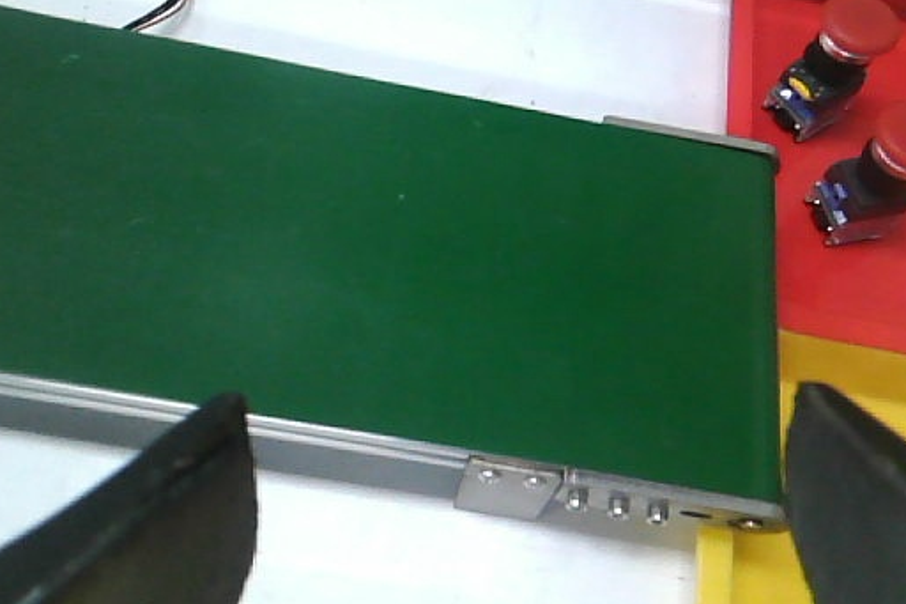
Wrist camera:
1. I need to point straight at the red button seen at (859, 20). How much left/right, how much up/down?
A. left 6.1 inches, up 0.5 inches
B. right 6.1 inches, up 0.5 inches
B
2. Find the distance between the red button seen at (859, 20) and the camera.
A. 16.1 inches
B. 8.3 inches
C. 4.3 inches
A
